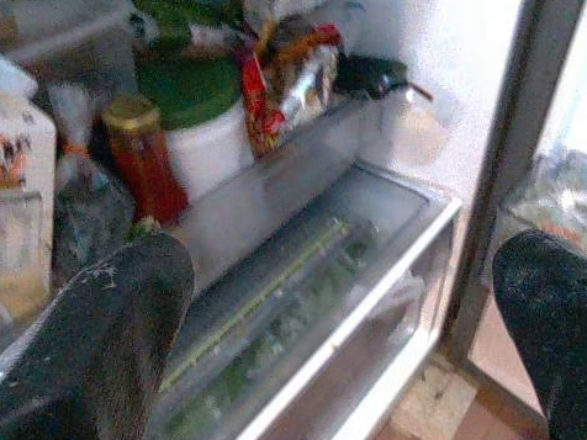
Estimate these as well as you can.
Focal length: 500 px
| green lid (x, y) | <192, 93> |
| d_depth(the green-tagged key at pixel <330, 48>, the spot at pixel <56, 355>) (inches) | Green-tagged key not visible |
